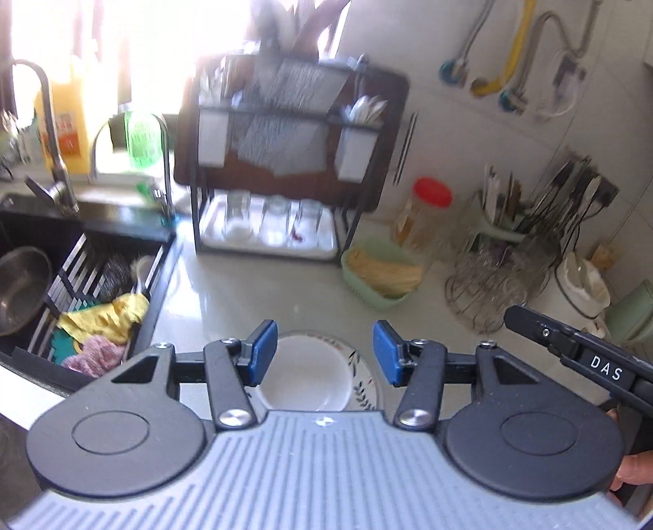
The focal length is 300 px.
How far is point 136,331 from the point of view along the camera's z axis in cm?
42.9

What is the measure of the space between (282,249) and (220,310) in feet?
0.576

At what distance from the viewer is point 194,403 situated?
36.6 centimetres

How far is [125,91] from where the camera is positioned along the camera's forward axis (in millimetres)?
565

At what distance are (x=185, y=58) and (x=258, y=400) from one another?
703 millimetres

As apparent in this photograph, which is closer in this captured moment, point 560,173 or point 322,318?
point 322,318

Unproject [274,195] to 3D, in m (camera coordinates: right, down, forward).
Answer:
(-0.100, -0.119, 0.582)

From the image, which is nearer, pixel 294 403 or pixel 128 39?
pixel 294 403

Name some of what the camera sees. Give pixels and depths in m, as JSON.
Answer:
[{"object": "plate", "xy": [359, 367], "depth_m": 0.431}, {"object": "bowl", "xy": [304, 377], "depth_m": 0.413}]

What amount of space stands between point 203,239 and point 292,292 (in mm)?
200

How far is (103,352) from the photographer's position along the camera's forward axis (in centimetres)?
38.1

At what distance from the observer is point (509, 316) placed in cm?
21.3

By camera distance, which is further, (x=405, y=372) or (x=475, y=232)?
(x=475, y=232)

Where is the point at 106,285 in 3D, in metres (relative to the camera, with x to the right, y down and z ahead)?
(-0.444, 0.056, 0.508)

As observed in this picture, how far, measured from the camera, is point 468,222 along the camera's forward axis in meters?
0.645

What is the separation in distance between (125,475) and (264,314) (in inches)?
18.71

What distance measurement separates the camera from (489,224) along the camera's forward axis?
0.644 metres

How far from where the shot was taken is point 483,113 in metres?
0.552
